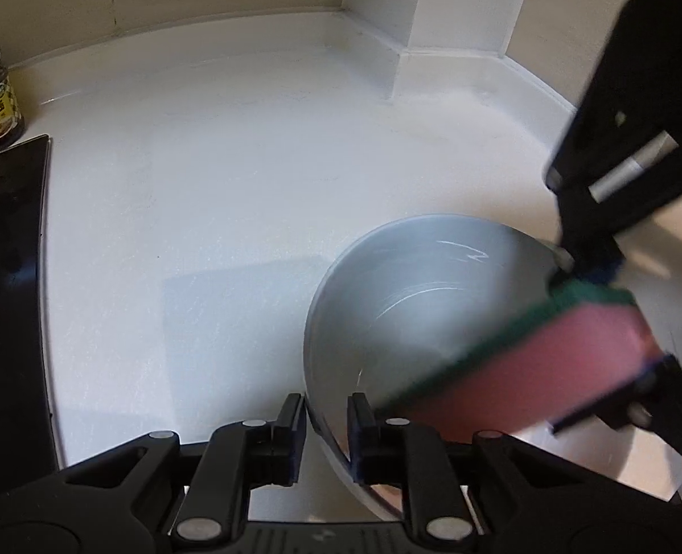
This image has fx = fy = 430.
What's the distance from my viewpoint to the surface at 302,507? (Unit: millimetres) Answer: 184
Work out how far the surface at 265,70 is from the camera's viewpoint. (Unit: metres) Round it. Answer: 0.44
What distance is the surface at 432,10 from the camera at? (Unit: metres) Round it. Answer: 0.37
